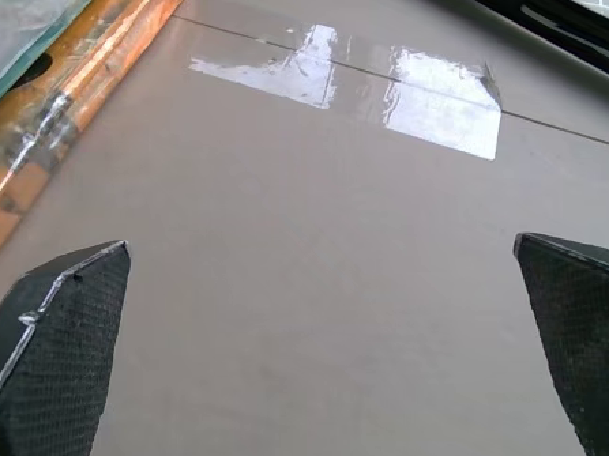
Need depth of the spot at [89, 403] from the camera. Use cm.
7.8 centimetres.
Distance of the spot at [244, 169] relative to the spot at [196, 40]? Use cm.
Around 7.8 centimetres, point to point.
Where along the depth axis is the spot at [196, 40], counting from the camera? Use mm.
Roughly 225 millimetres.
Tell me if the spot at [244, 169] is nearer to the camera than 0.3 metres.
Yep.
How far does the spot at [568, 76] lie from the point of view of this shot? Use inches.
Estimated at 9.2 inches.
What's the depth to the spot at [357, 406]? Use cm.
The camera is 13.9 centimetres from the spot at [357, 406].
